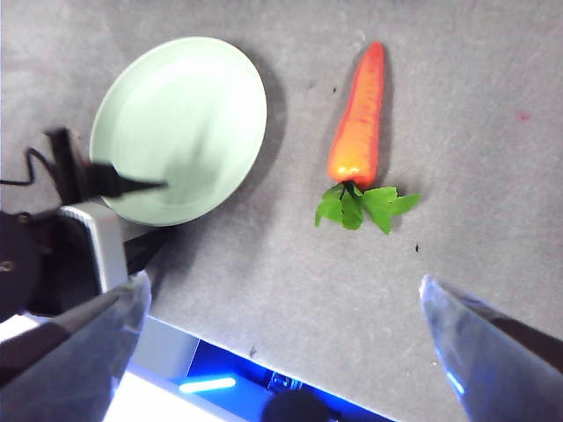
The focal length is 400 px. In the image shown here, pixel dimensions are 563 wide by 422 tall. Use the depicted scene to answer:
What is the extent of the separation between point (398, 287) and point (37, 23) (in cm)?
57.4

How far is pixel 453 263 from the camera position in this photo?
12.10 inches

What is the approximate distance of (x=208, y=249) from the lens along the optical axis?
377mm

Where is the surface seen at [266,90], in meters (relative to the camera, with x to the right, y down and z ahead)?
(-0.023, -0.120, 0.398)

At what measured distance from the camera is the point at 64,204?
288 millimetres

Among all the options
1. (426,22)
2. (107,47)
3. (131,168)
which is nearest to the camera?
(426,22)

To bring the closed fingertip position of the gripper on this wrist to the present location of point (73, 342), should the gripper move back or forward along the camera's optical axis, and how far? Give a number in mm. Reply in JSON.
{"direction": "back", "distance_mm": 45}

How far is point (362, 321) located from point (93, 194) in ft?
0.761

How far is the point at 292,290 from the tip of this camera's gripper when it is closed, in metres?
0.213

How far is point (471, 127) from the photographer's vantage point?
0.327 m

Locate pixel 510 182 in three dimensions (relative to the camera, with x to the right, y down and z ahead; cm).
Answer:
(17.2, -2.1, 30.8)

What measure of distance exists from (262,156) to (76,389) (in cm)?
30.6

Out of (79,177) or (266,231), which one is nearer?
(79,177)

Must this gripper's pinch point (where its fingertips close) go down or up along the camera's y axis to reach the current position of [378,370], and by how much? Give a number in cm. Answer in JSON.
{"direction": "down", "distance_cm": 9.8}

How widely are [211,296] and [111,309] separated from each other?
0.267 meters

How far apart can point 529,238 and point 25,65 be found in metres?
0.609

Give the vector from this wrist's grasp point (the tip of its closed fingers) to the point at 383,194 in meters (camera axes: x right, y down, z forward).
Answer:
(0.072, -0.037, 0.166)

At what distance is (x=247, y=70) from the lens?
38.2cm

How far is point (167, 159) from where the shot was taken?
1.363 feet

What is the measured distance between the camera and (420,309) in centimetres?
30.8

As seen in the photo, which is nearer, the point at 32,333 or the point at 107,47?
the point at 32,333

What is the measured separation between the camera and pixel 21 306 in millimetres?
236

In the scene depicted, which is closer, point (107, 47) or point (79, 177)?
point (79, 177)

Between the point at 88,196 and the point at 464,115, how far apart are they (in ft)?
0.998

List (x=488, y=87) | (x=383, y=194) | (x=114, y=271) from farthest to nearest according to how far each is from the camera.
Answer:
(x=488, y=87)
(x=383, y=194)
(x=114, y=271)

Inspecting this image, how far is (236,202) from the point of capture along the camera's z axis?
1.245 ft

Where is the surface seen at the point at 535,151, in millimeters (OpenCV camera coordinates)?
(191, -45, 308)
